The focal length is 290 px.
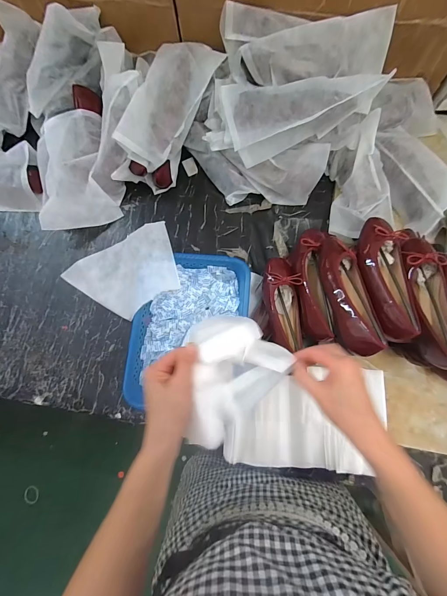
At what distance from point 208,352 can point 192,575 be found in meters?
0.205

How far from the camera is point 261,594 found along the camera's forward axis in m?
0.222

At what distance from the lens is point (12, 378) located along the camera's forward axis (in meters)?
0.688

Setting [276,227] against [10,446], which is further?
[10,446]

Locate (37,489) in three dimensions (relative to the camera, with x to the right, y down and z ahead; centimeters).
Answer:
(-88.4, 90.9, 135.6)

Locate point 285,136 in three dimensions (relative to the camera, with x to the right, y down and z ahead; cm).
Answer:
(12.8, -33.4, 59.2)

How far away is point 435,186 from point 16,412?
1845 mm

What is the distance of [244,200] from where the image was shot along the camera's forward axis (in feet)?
2.382

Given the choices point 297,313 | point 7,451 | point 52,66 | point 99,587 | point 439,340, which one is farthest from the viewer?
point 7,451

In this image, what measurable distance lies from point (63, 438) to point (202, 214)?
4.383 ft

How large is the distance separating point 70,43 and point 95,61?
0.055 meters

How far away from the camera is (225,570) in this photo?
243 millimetres

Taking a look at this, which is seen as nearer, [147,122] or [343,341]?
[343,341]

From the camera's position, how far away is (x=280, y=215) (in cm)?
70.9

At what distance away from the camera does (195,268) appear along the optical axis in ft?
2.130

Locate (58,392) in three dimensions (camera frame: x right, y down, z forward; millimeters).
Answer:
(-388, 222, 671)

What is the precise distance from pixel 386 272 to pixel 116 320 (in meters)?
0.598

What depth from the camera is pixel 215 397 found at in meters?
0.355

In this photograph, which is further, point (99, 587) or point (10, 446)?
point (10, 446)

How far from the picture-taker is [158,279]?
60.0 cm

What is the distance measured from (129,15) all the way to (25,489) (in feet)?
6.081

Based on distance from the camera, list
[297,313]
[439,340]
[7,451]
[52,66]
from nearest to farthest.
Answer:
1. [439,340]
2. [297,313]
3. [52,66]
4. [7,451]

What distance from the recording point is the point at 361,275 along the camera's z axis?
0.547 metres
